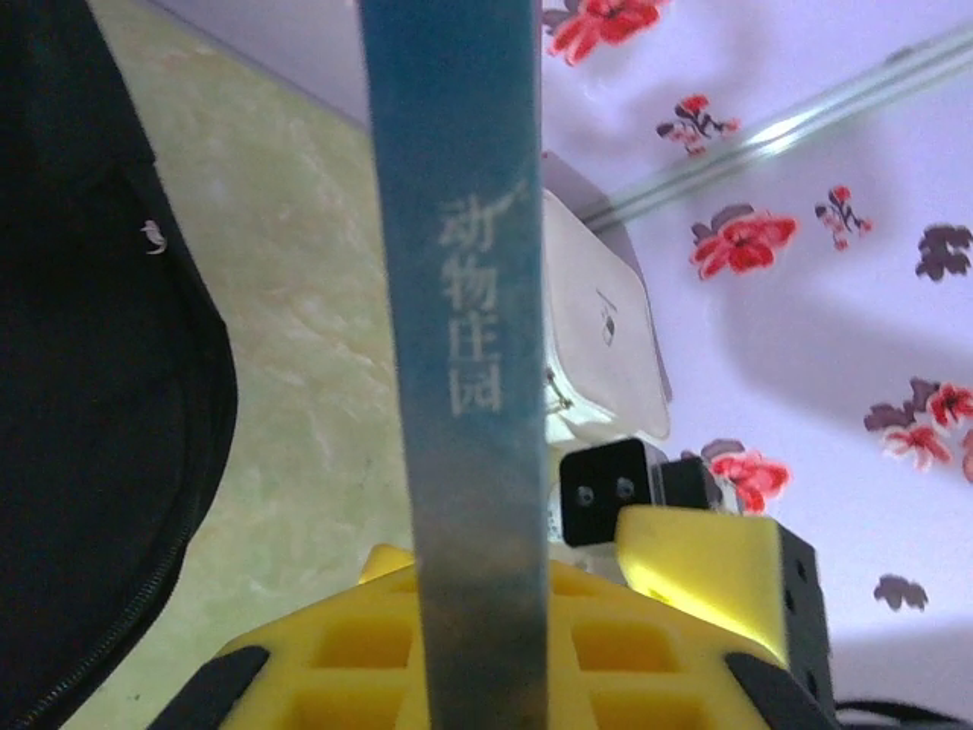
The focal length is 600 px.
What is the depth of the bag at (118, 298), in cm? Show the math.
Physical size: about 24.1 cm
Edge pixels: (118, 73), (118, 663)
Size in pixels = 663 - 73 = 590 px
Depth = focal length * physical size / size in pixels = 600 * 24.1 / 590 = 24.5 cm
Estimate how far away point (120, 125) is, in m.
0.257
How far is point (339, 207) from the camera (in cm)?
47.7
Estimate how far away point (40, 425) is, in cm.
22.6
